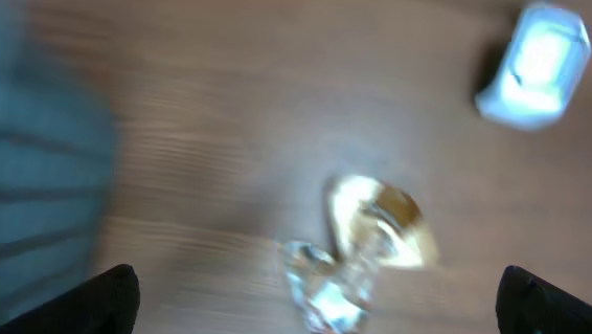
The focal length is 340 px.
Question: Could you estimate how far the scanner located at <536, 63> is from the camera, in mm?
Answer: ~416 millimeters

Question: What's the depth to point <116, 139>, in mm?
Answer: ~436 millimeters

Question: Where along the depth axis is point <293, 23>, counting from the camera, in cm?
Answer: ~47.2 centimeters

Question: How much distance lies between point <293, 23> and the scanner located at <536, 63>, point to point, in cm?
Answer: ~32.3 centimeters

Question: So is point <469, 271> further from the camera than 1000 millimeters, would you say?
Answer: no

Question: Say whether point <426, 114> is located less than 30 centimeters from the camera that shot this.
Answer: no

